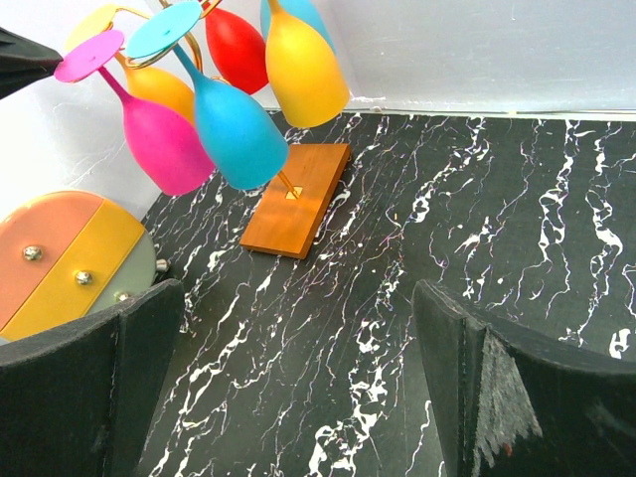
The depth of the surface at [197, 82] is 368 millimeters.
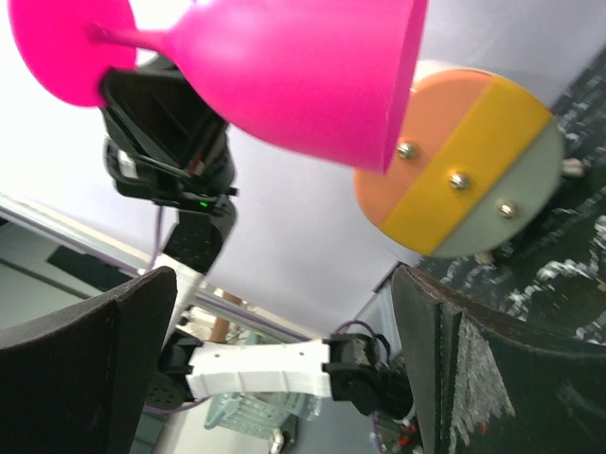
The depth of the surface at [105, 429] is 92 millimeters.
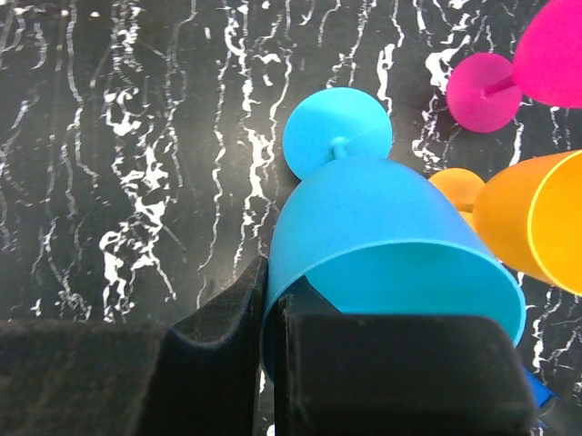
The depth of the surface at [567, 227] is 204 millimeters.
